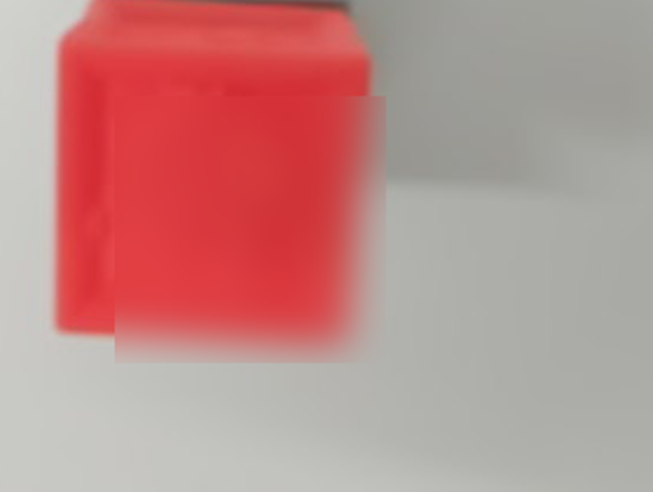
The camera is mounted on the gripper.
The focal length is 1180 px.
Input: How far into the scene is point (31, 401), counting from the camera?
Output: 33.2 cm
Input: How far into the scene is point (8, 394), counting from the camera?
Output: 33.1 cm
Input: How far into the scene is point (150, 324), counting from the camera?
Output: 21.5 cm
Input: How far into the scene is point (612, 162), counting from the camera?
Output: 32.2 cm
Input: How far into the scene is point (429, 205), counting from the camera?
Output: 32.2 cm
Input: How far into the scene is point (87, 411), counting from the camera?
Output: 33.4 cm
